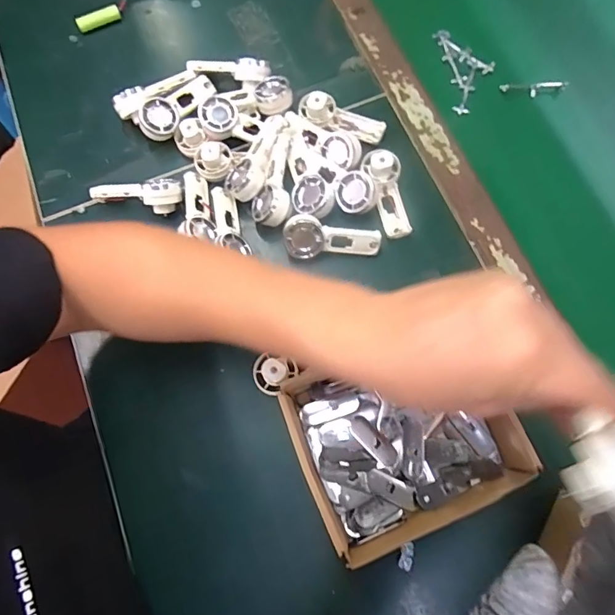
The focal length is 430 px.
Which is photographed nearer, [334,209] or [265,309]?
[265,309]

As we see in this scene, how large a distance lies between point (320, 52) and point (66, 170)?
12.38 inches

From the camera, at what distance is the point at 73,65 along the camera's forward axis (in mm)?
493

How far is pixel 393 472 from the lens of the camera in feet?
1.210

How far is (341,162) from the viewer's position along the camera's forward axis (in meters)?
0.435

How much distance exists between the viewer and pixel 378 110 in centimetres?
48.3

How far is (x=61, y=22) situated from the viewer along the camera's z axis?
50.9 centimetres

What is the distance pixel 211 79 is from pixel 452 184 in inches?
11.36

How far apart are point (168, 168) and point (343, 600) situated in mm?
457

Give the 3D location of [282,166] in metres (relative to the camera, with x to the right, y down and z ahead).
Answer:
(-0.025, -0.141, 0.428)

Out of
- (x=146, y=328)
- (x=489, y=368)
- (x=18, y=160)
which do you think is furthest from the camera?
(x=18, y=160)

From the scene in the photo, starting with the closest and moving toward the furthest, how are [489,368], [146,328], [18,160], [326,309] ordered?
1. [489,368]
2. [326,309]
3. [146,328]
4. [18,160]

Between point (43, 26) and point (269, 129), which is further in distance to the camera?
point (43, 26)

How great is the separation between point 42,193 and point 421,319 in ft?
1.427

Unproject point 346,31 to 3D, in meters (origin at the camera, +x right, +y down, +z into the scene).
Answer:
(0.045, -0.325, 0.507)

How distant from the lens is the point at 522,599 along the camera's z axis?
0.186 meters

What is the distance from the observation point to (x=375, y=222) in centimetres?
43.8

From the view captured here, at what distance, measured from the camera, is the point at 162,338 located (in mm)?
315

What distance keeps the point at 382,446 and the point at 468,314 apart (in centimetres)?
20.0

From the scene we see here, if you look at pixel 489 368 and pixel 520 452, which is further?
pixel 520 452

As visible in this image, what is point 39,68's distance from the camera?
0.489 meters

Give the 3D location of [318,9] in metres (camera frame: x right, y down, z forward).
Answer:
(0.013, -0.354, 0.510)

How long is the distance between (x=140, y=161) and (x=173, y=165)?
36mm
